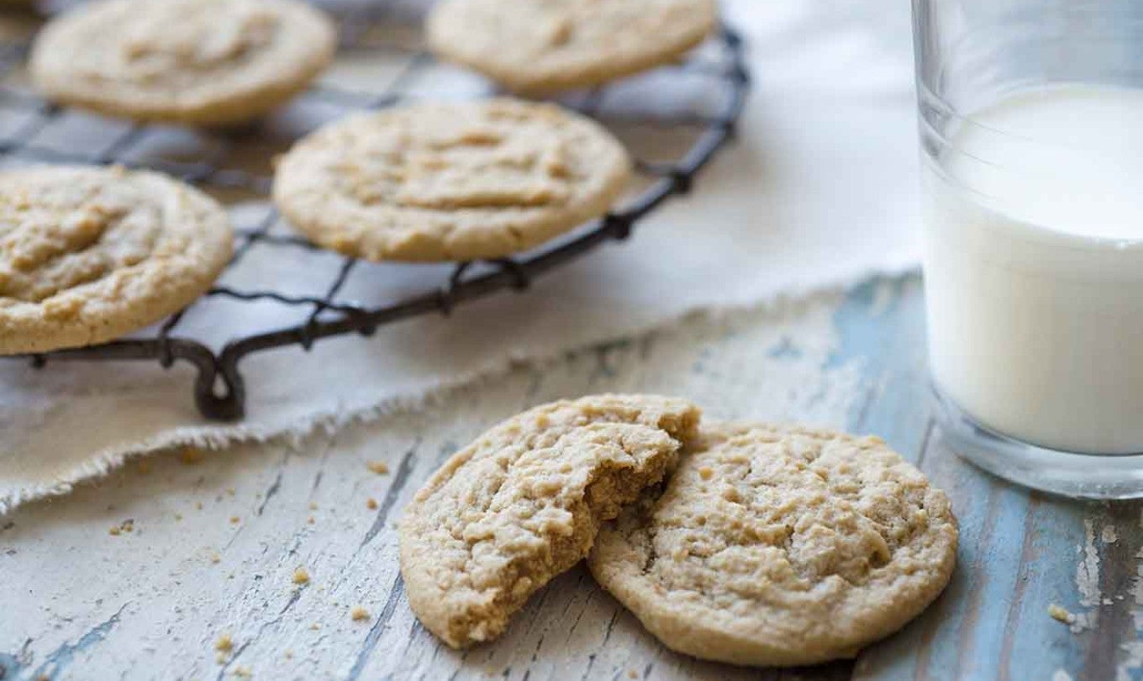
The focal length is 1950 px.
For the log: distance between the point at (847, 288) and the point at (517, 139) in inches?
Somewhere around 3.6 inches.

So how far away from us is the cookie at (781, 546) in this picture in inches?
15.0 inches from the camera.

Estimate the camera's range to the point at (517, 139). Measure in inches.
Maybe 19.5 inches.

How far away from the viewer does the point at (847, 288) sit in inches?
It's about 19.6 inches away.

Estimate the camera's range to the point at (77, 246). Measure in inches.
It's 17.6 inches away.

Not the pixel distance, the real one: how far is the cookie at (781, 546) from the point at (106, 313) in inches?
It comes to 6.2 inches.

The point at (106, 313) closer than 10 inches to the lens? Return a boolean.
False

